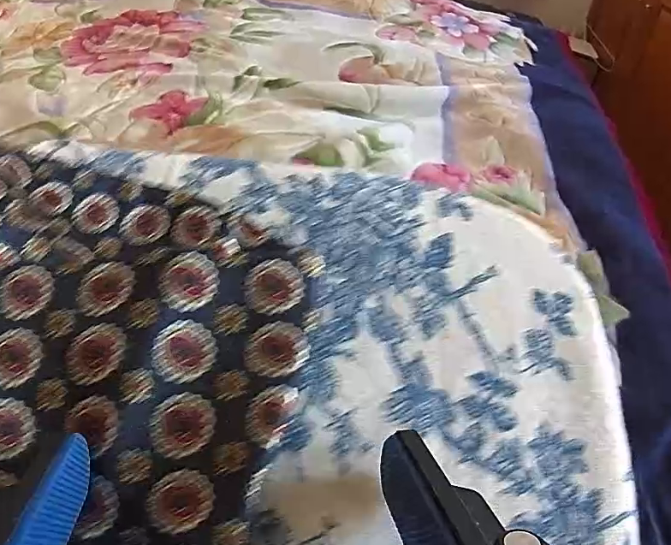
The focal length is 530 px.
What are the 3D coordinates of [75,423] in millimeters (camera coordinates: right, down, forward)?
(-56, 33, 104)

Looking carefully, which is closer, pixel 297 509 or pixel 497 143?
pixel 297 509

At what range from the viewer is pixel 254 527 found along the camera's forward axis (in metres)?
0.102

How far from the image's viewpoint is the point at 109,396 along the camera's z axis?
0.110 meters

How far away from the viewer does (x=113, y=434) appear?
105 mm

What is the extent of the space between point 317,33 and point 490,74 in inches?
11.80

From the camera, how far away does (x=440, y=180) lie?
59.3 cm

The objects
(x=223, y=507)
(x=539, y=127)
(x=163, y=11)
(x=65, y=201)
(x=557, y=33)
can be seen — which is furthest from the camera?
(x=557, y=33)

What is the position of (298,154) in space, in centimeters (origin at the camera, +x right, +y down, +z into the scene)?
(-3.8, -12.9, 57.5)

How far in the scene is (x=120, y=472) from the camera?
0.101 metres

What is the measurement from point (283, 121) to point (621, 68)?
1390 mm

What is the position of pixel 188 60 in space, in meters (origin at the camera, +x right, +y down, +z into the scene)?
(-0.209, -0.323, 0.741)

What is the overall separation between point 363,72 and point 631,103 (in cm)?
112.3

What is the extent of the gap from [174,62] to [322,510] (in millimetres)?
759

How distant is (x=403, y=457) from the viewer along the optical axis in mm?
94

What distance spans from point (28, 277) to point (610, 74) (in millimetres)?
1852

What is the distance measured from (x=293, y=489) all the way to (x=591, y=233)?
0.578m

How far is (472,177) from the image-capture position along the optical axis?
2.008ft

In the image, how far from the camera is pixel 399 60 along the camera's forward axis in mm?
816

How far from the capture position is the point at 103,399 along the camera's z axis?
0.359 ft

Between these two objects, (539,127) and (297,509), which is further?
(539,127)

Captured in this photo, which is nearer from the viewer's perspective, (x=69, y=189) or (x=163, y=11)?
(x=69, y=189)

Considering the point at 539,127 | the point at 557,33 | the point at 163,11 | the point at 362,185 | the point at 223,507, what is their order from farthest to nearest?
the point at 557,33 > the point at 163,11 > the point at 539,127 > the point at 362,185 > the point at 223,507
